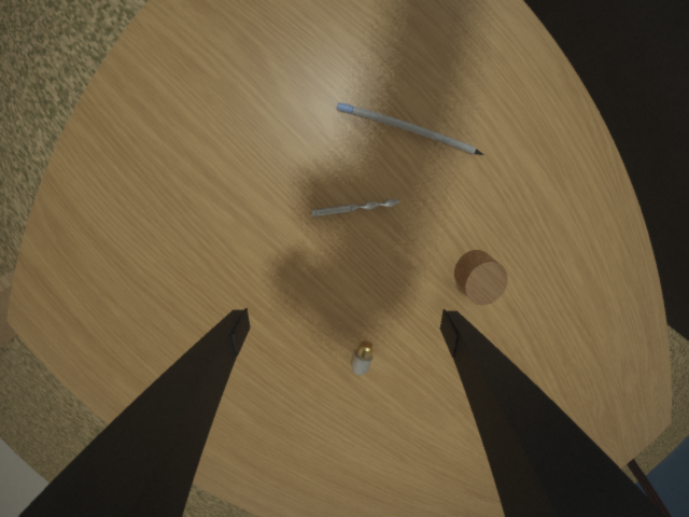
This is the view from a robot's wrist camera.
(1) how much left or right till im lined up with the pen
Measure in mm. Use a full sentence.
Solution: The horizontal offset in the image from the tool tip to the pen is 54 millimeters to the right.
(2) The plug is the target. How far do I shift sideways and vertically to align, in mm? Use a full sentence.
Solution: Pointing the fingers straight at the plug calls for a shift of 18 millimeters to the right and 158 millimeters down.
(3) Fingertips: closer than 80 millimeters to the cylinder? (Y/N)
Solution: N
(4) Which side of the fingers is the drill bit on, and how far over, in mm? Use a full sentence.
Solution: Relative to the jaws, the side-to-side position of the drill bit is 6 millimeters to the right.
(5) At what distance from the camera does the drill bit appear, in mm? Use a full sentence.
Solution: The camera's distance to the drill bit comes out to 284 millimeters.
(6) Pixel (586,189): offset from the fingertips, in the hand frame, in mm? Use a full sentence.
Solution: The move that takes the tool tip to pixel (586,189), in its own frame, is 264 millimeters to the right, 28 millimeters up and 194 millimeters forward.
(7) How far does the arm still need to advance before the fingertips are even with the pen, in mm? Use a full sentence.
Solution: Moving straight along its axis, the tool tip reaches the level of the pen after 186 millimeters.
